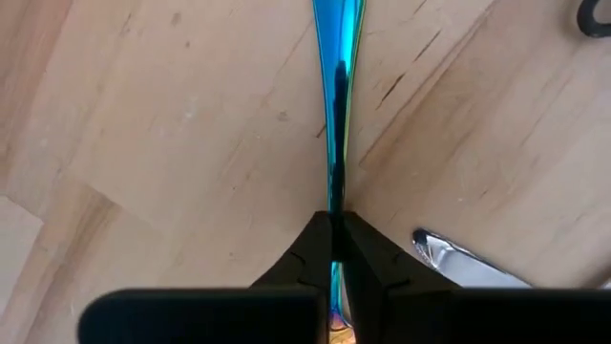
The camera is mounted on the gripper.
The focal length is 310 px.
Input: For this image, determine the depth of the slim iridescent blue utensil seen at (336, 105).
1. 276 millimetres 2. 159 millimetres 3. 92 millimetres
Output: 3
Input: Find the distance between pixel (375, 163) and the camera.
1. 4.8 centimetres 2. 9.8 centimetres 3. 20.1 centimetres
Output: 2
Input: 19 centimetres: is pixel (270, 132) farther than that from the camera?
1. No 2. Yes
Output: 1
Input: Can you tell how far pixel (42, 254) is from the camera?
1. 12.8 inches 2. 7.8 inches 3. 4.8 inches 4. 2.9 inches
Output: 3
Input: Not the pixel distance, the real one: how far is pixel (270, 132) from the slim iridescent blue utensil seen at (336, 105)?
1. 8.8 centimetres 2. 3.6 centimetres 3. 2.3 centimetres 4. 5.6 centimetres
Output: 3
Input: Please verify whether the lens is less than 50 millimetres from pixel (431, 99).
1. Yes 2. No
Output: 2
